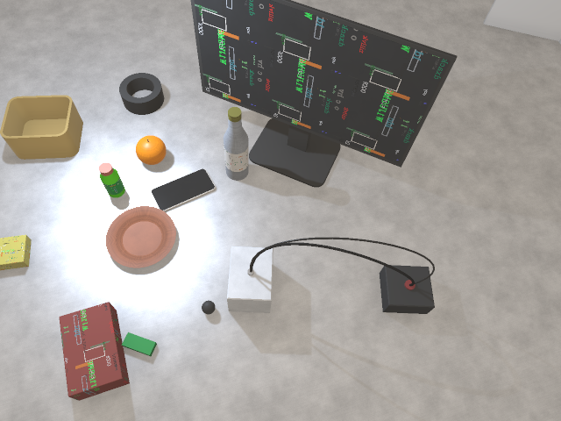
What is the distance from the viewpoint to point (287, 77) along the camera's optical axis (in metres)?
1.011

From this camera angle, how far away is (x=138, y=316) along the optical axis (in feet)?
3.234

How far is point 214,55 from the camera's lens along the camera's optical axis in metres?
1.051

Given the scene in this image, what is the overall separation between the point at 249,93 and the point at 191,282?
1.578 feet

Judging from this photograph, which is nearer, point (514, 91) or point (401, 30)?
point (514, 91)

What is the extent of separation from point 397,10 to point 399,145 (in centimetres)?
76.8

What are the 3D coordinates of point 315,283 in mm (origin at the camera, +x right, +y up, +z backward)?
(81, -172, -1047)

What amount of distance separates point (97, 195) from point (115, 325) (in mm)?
362

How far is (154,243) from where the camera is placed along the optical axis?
3.508 ft

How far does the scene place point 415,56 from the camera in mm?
832

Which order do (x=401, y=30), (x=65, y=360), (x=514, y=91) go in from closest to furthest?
(x=65, y=360) < (x=514, y=91) < (x=401, y=30)

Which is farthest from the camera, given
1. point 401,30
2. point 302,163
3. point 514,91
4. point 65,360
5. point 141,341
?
point 401,30

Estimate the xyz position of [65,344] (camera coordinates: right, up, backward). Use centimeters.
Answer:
(-42.8, -26.6, -88.8)

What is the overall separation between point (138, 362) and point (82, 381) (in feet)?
0.377

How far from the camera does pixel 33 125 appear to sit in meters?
1.221

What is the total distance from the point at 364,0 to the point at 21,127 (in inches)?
46.53

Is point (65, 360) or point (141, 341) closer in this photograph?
point (65, 360)

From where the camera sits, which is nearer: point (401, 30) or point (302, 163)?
point (302, 163)

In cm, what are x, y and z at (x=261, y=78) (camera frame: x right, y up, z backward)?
(-4.4, 30.9, -104.7)

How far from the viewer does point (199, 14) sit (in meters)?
0.968

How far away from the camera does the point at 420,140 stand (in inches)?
50.32

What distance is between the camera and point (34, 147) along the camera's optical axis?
113.3cm

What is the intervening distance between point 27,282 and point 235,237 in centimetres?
47.9
